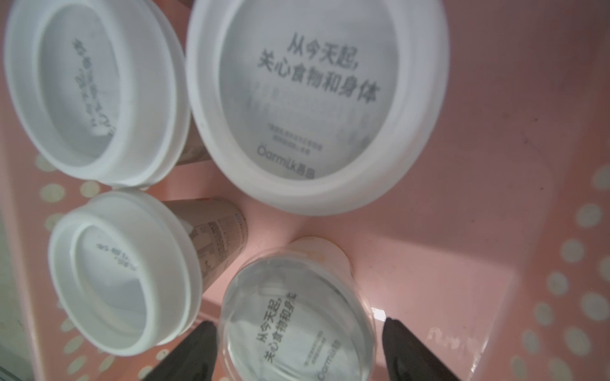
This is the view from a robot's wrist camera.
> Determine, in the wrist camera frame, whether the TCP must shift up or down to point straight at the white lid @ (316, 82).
Up
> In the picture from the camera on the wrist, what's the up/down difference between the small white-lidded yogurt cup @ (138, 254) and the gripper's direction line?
1.5 in up
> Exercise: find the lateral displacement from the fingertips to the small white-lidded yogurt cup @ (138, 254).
2.3 in to the left
